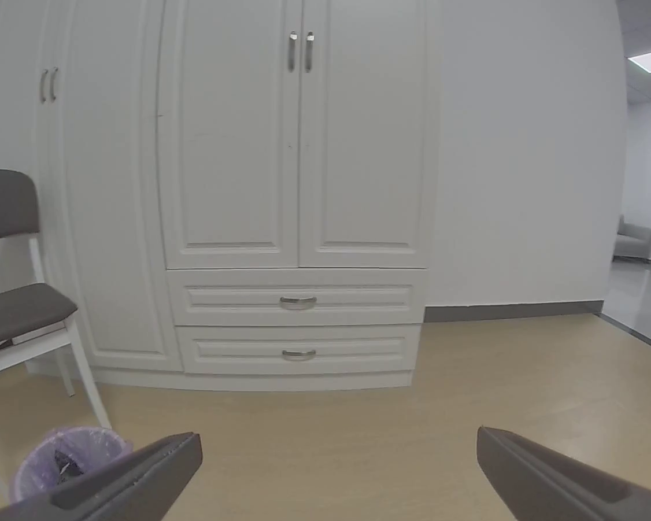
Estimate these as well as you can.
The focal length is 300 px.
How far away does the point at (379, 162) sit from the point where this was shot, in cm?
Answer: 81.6 cm
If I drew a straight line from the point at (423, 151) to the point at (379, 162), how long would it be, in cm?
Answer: 13.4 cm
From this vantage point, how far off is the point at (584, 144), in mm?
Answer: 1378 mm
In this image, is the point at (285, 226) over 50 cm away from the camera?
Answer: yes
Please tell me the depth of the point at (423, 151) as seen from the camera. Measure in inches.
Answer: 32.1 in
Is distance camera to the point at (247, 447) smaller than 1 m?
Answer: yes
